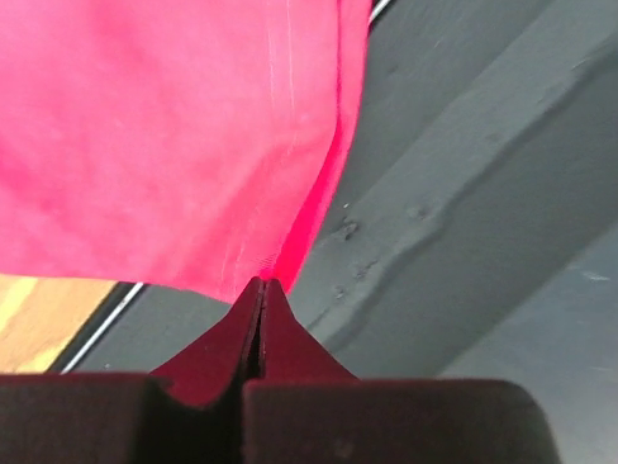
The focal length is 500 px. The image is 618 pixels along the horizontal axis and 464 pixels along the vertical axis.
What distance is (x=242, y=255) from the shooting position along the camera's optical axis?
181 millimetres

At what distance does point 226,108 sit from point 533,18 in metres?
0.10

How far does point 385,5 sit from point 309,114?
4.2cm

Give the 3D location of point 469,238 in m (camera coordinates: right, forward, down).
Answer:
(0.062, 0.196, 0.003)

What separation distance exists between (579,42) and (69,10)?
0.542 ft

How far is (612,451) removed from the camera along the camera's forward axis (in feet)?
0.84

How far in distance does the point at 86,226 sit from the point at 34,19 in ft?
0.23

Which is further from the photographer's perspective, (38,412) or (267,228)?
(267,228)

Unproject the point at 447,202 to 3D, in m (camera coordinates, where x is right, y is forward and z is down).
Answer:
(0.052, 0.188, -0.011)

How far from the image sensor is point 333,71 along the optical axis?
0.16 metres

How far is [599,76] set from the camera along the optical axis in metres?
0.17

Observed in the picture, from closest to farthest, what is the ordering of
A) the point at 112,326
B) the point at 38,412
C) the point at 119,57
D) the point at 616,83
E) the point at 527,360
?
the point at 38,412 < the point at 119,57 < the point at 616,83 < the point at 112,326 < the point at 527,360

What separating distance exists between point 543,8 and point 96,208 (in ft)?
0.55

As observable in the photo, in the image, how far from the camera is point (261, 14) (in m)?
0.15

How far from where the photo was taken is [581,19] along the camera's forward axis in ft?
0.54

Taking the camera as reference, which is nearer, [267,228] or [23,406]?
[23,406]

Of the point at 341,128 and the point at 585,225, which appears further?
the point at 585,225

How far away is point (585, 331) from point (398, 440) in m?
0.22

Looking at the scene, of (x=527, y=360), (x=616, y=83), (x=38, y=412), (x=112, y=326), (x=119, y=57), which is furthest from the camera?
(x=527, y=360)

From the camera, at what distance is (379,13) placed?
15.9 centimetres

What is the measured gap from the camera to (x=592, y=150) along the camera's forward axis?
18.5 cm

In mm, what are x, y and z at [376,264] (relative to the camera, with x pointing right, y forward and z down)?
(26, 197, 13)

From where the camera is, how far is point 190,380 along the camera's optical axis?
0.250 ft
